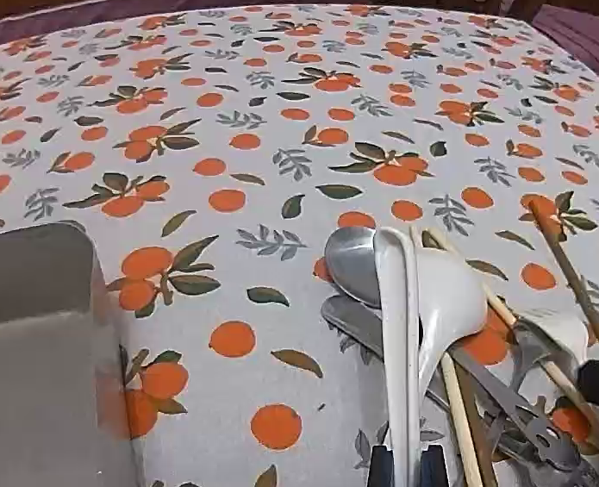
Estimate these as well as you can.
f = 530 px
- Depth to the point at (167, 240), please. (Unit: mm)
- 290 mm
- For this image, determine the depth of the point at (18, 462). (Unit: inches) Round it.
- 7 in
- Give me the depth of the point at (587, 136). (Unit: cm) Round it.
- 42 cm
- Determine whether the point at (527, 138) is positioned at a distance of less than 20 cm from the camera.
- no
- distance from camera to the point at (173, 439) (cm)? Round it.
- 20 cm
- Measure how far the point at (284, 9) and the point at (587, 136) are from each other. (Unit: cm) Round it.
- 39 cm
